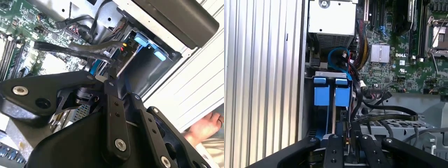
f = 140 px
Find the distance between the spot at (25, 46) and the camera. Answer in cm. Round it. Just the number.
31
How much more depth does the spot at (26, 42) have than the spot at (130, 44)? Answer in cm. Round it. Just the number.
13
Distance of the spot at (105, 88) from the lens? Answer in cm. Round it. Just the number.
11
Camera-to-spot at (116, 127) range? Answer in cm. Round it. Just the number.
7
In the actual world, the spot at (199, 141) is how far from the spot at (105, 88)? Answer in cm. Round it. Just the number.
63
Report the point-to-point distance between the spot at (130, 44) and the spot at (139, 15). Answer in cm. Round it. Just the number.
4
